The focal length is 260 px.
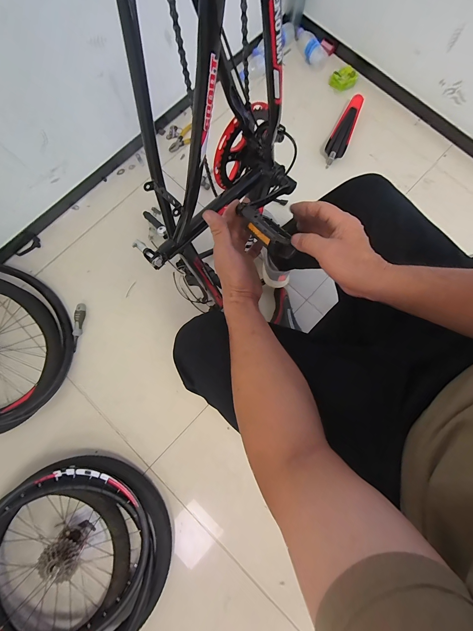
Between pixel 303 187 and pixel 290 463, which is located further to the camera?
pixel 303 187

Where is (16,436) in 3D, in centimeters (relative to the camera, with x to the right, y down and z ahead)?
(-72.5, 39.7, 85.8)

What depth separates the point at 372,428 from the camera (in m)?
0.352

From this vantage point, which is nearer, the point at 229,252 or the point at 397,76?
the point at 229,252

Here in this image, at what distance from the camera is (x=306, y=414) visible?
287mm

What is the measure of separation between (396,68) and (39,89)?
129.3cm

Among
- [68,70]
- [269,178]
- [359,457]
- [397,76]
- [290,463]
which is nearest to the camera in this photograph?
[290,463]

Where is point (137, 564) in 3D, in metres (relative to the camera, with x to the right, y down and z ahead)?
(-0.307, 0.769, 0.806)

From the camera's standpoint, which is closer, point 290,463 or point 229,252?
point 290,463

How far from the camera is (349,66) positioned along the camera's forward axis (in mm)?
1132

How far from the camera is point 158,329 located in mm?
976

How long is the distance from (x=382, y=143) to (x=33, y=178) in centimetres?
133.4

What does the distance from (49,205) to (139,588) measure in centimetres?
131.2

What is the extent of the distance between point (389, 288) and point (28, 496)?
3.435 ft

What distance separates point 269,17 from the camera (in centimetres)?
24.2

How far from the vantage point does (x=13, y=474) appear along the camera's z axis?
2.862 feet

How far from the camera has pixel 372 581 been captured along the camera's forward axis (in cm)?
15.2

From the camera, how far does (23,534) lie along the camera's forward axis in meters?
0.741

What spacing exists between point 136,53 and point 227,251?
0.792 ft

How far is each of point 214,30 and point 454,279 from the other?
13.11 inches

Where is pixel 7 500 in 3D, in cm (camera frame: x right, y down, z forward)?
(-64.8, 52.4, 73.7)

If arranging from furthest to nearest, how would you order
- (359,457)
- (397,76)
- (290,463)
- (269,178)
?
1. (397,76)
2. (269,178)
3. (359,457)
4. (290,463)

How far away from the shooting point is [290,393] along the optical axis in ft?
0.972
